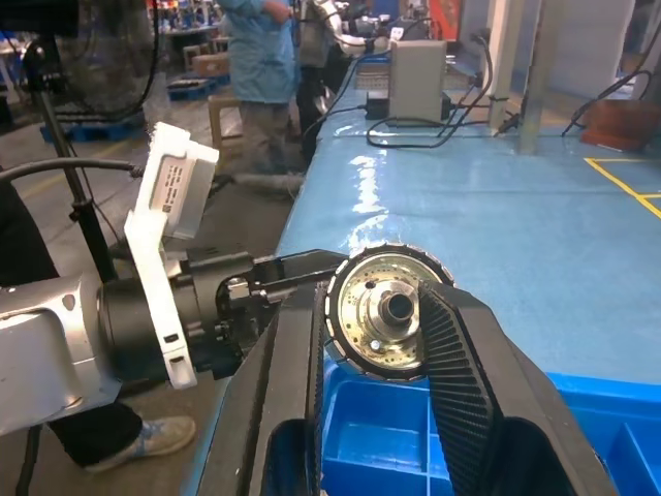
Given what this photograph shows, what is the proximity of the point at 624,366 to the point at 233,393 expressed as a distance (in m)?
0.364

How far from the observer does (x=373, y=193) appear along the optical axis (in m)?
0.634

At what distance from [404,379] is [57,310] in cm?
13.4

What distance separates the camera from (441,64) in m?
0.891

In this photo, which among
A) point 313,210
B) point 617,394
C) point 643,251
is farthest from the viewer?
point 313,210

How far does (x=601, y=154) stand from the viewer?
0.727m

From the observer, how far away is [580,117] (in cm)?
83.1

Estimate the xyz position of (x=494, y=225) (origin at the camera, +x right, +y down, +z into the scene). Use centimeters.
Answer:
(21.9, -2.9, 52.4)

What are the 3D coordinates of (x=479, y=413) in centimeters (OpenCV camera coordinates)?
(2.5, 2.7, 6.6)

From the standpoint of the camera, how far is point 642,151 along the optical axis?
724 mm

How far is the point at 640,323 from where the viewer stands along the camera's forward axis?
360 millimetres

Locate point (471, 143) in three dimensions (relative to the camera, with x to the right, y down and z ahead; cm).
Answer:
(29.0, -20.7, 80.0)

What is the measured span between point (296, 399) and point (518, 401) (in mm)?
35

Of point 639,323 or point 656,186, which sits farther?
point 656,186

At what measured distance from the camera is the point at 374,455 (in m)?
0.256

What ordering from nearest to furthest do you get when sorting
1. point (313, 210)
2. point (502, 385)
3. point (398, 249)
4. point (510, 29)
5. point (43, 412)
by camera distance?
point (502, 385)
point (398, 249)
point (43, 412)
point (313, 210)
point (510, 29)

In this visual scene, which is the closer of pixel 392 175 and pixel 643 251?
pixel 643 251

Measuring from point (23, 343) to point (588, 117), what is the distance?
3.170ft

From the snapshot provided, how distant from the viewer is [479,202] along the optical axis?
0.588m

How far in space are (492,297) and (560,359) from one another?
87mm

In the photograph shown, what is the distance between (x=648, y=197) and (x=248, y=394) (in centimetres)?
71.2

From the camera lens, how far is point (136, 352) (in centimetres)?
17.0

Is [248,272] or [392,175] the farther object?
[392,175]
